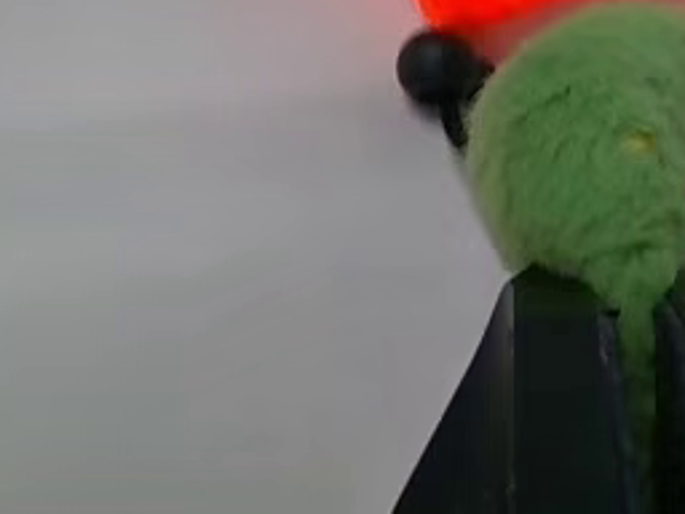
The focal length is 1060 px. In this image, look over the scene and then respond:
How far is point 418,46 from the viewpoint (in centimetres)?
21.0

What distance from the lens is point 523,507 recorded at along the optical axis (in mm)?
63

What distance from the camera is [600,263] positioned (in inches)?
3.37

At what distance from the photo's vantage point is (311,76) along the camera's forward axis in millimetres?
211

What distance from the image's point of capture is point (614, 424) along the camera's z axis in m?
0.07

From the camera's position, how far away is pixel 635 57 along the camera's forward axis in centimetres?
9.2

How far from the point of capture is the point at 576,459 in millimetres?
65

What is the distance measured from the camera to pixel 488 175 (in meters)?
0.09
